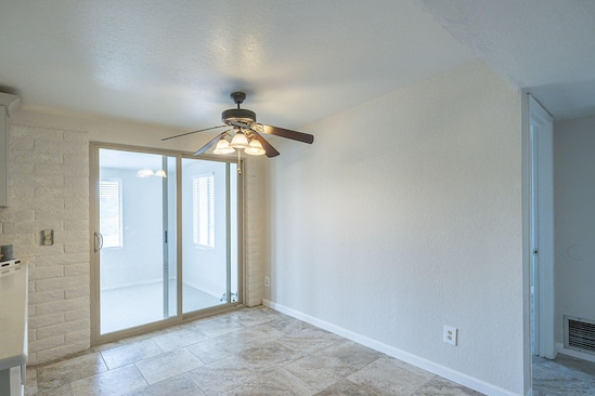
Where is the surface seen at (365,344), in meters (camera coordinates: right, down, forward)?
(0.65, 1.41, 2.90)

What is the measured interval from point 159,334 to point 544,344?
3.71 m

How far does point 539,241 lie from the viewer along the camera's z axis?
282cm

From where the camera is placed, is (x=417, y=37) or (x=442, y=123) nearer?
(x=417, y=37)

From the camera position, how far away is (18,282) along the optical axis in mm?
1761

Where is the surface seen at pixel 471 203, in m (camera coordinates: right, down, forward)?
(1.25, 0.05, 2.23)

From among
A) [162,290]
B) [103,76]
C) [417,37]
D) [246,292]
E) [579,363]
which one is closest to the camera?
[417,37]

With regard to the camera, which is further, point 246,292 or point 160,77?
point 246,292

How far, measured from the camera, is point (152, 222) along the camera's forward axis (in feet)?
11.4

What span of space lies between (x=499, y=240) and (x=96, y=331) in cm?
366

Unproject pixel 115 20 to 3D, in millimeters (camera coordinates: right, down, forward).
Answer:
(-929, -906, 1581)

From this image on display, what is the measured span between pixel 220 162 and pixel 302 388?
2829 mm

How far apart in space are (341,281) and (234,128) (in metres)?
1.86

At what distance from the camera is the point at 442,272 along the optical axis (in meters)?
2.37

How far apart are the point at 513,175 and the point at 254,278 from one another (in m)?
3.19

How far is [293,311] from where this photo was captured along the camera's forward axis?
3.76 meters

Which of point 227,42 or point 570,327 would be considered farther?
point 570,327

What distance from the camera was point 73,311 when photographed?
2.82 meters

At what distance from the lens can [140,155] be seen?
3.40 m

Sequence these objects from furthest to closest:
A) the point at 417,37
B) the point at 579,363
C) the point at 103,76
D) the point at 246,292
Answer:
1. the point at 246,292
2. the point at 579,363
3. the point at 103,76
4. the point at 417,37

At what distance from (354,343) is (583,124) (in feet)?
9.28

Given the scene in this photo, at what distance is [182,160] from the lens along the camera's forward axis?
3688mm

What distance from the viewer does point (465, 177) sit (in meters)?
2.27
